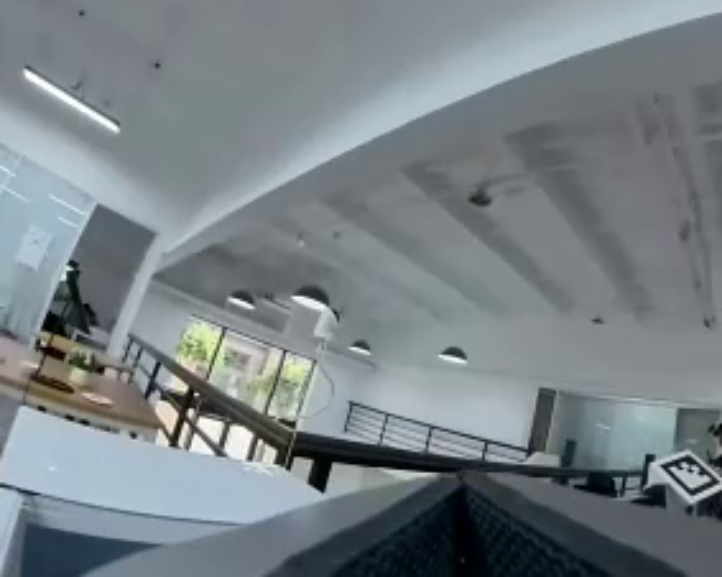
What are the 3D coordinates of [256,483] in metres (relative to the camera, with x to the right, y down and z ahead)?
(-0.168, 0.296, 0.569)

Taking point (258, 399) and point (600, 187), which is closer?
point (600, 187)

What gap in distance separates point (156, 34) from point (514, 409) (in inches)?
265.77

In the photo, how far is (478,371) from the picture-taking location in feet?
20.58

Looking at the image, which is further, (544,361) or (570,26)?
(544,361)

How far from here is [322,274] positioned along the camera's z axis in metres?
7.14

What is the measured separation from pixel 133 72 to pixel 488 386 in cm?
665.0

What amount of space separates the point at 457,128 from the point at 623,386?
5.54 metres

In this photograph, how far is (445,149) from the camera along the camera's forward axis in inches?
55.35

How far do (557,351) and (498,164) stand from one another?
367.3 cm

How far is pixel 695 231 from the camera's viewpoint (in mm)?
2685

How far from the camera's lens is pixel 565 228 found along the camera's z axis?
4053mm

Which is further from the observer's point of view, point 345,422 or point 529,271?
point 345,422

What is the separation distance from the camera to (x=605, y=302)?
5.26 m

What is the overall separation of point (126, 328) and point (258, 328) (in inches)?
110.90

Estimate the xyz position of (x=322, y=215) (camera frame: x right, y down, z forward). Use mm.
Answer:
(-556, -1027, 5520)

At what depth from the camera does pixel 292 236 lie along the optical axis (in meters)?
6.32

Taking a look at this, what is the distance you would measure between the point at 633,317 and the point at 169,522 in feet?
21.49

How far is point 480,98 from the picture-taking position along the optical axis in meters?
1.11

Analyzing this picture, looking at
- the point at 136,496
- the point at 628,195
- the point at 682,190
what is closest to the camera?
the point at 136,496

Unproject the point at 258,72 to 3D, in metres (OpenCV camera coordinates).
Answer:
(-1.044, -2.041, 3.482)

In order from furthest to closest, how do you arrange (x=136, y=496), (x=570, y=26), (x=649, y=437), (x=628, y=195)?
(x=649, y=437) → (x=628, y=195) → (x=570, y=26) → (x=136, y=496)

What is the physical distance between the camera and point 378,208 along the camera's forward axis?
5080mm
